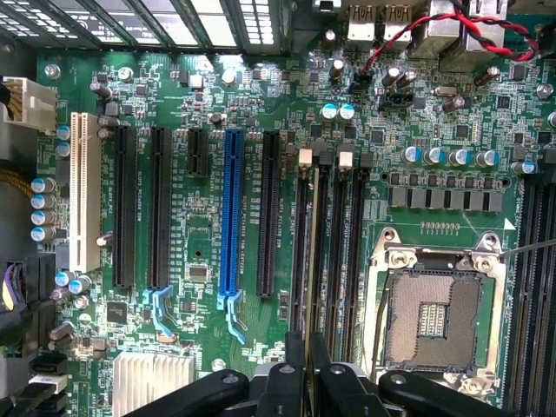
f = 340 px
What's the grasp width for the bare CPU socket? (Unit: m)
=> Roughly 0.050m
